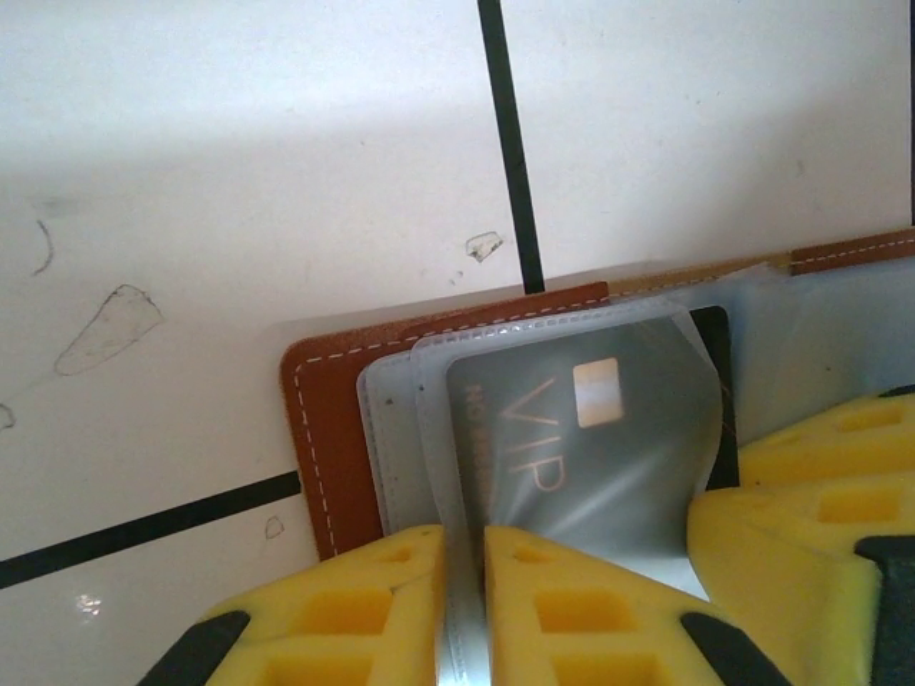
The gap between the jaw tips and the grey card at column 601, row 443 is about 3.0 cm.
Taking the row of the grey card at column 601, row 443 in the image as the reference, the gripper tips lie below it.
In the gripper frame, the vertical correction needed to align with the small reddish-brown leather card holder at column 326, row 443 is 2.0 cm up.
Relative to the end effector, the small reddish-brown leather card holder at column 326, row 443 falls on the left.
